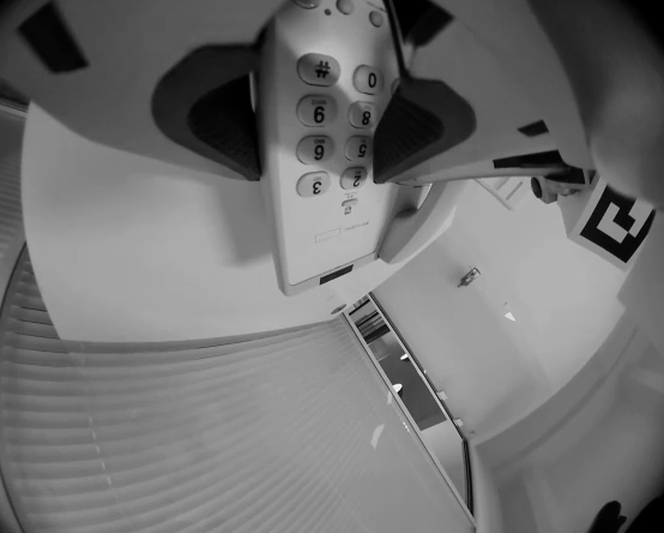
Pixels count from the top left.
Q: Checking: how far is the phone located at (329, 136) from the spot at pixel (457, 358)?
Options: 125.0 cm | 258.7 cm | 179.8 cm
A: 179.8 cm
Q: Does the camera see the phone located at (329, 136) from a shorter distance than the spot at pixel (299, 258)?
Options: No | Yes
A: Yes
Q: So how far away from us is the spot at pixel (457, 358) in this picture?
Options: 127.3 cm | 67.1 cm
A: 127.3 cm
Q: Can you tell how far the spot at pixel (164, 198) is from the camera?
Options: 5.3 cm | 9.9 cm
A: 9.9 cm
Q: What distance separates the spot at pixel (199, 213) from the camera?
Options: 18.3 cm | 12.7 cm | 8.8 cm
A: 12.7 cm
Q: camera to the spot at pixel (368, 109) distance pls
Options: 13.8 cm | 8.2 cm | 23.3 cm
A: 8.2 cm
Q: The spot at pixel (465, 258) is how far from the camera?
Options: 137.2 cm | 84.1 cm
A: 137.2 cm
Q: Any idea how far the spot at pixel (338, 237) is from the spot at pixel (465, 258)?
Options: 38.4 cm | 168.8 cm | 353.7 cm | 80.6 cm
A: 168.8 cm
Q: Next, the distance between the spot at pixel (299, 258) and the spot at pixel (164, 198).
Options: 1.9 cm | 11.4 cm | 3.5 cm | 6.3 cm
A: 11.4 cm
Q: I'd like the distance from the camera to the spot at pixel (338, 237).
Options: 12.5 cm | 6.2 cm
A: 12.5 cm
